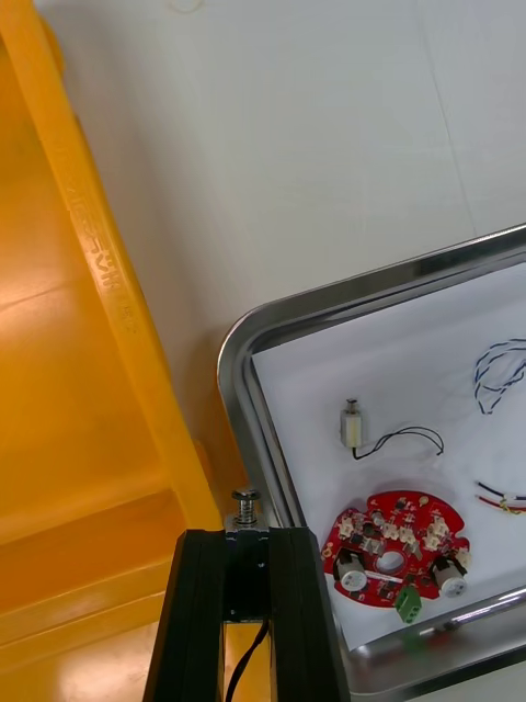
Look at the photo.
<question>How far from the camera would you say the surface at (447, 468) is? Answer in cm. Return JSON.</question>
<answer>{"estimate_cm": 27.5}</answer>
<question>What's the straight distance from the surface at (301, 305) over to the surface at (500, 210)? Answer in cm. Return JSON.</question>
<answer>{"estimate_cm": 14.2}</answer>
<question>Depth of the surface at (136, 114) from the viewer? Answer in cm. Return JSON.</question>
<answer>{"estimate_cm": 23.9}</answer>
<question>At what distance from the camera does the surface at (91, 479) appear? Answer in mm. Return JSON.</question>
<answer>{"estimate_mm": 262}</answer>
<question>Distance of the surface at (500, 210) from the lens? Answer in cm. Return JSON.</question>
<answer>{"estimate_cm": 25.9}</answer>
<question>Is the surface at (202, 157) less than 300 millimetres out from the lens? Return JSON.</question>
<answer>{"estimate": true}</answer>
